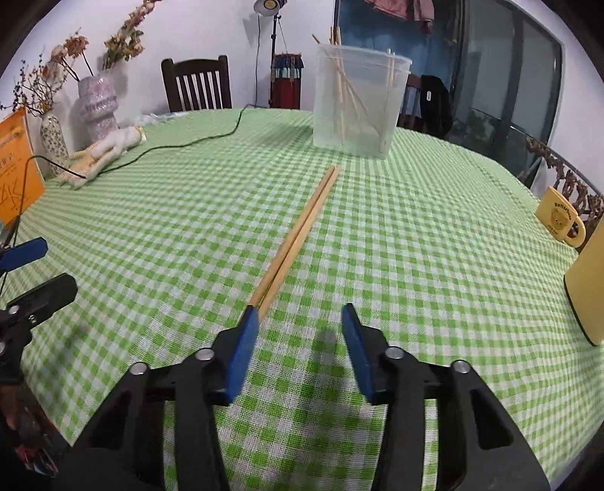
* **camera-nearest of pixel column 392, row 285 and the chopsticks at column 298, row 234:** pixel column 392, row 285
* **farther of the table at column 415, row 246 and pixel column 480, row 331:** the table at column 415, row 246
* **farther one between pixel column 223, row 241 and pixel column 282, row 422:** pixel column 223, row 241
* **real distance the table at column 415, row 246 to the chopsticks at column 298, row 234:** 10 centimetres
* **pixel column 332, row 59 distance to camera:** 25 centimetres
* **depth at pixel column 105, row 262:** 15 centimetres
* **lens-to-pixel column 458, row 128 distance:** 155 centimetres
